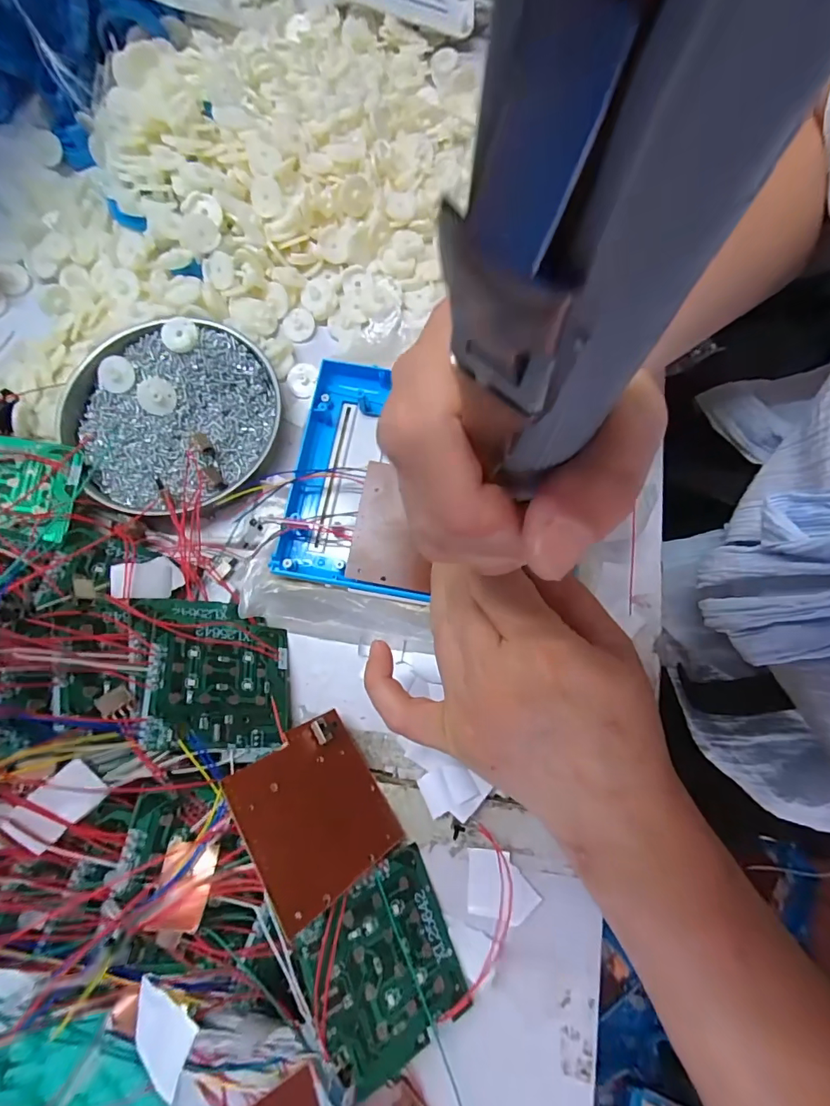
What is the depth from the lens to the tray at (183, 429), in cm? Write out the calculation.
Edges: (58, 418), (281, 416)
True size across the line of sight ≈ 14.5 cm
Apparent size = √((281 − 58)² + (418 − 416)²) = 223 px
Focal length ≈ 470 px
Depth = focal length × true size / apparent size = 470 × 14.5 / 223 = 30.6 cm
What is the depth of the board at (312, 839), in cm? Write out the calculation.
Edges: (267, 754), (343, 894)
True size across the line of sight ≈ 7.6 cm
Apparent size = √((343 − 267)² + (894 − 754)²) = 159 px
Depth = focal length × true size / apparent size = 470 × 7.6 / 159 = 22.5 cm
